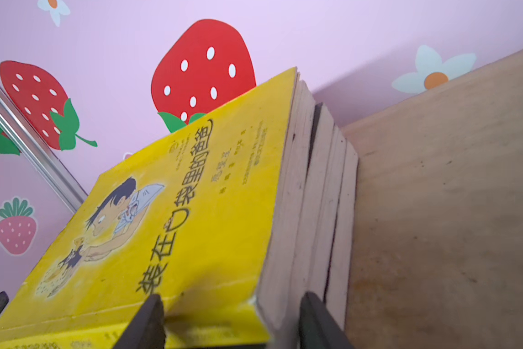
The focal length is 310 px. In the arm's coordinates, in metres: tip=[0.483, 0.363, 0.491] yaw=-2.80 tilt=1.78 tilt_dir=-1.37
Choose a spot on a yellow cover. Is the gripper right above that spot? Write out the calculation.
Yellow cover: pixel (179, 211)
Going straight down, the gripper lands at: (234, 314)
Error right in the picture ≈ -0.016 m
Error up in the picture ≈ 0.048 m
Picture right, in the arm's axes = (cos(yaw), sin(yaw)) = (cos(-2.80), sin(-2.80)) = (-0.942, -0.335)
Picture up, in the arm's axes = (-sin(yaw), cos(yaw)) = (0.335, -0.942)
Move = error right × picture right + error up × picture up = -0.016 × (-0.942, -0.335) + 0.048 × (0.335, -0.942) = (0.031, -0.040) m
Target = tip + move = (0.483, 0.363) + (0.031, -0.040) = (0.514, 0.323) m
Length of the move = √(0.031² + (-0.040)²) = 0.051 m
Lined up (within 0.02 m)? 0.051 ≥ 0.02, so no
